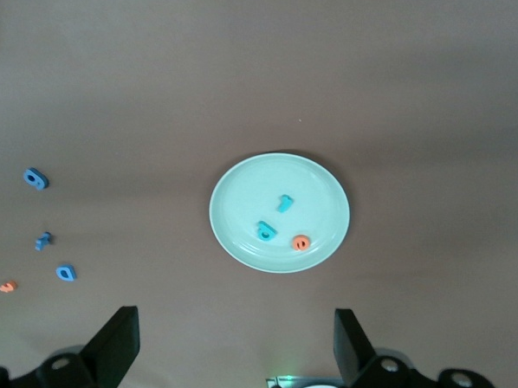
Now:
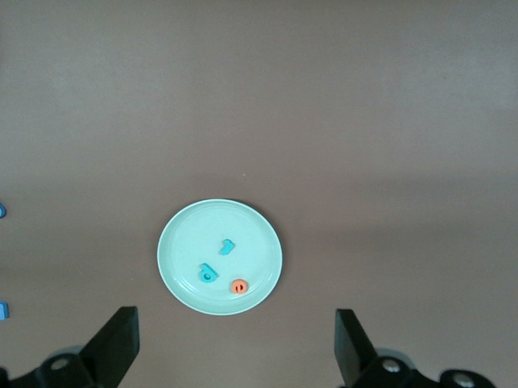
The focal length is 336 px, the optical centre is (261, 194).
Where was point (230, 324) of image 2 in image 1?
[293, 278]
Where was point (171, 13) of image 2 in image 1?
out of view
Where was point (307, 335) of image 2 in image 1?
[376, 286]
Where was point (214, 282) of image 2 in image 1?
[273, 240]
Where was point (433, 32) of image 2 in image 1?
out of view
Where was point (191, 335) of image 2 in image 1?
[253, 289]
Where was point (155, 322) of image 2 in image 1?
[216, 279]
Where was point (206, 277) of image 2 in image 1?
[264, 235]
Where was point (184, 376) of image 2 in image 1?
[249, 324]
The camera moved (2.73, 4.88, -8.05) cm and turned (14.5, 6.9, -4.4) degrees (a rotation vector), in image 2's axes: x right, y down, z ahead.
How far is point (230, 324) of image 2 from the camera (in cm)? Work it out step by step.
In image 1: (293, 278)
Lens distortion: small
Corrected for the turn = (293, 278) rotated by (-14.5, -6.9, 4.4) degrees = (243, 377)
Shift in y = 377 - 324 = 53 px
Pixels from centre = 377 - 194 = 183 px
Depth = (focal length · move down - pixels from centre · move ahead) / shift = (336 · 4.88 - 183 · (-8.05)) / 53 = (1639.68 - (-1473.15)) / 53 = 3112.83 / 53 = 58.7 cm
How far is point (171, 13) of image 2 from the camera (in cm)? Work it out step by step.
In image 1: out of view, so can't triangulate
Estimated depth ≈ 47.6 cm
